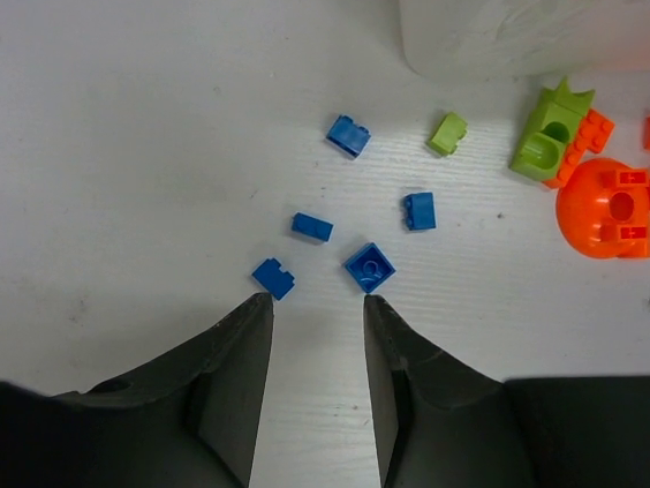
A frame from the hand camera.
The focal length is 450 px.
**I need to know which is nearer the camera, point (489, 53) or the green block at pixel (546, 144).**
point (489, 53)

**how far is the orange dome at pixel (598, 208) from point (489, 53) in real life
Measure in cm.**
8.7cm

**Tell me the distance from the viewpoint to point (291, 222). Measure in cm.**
19.2cm

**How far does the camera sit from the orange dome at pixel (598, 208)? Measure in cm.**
19.6cm

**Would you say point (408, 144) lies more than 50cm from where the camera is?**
no

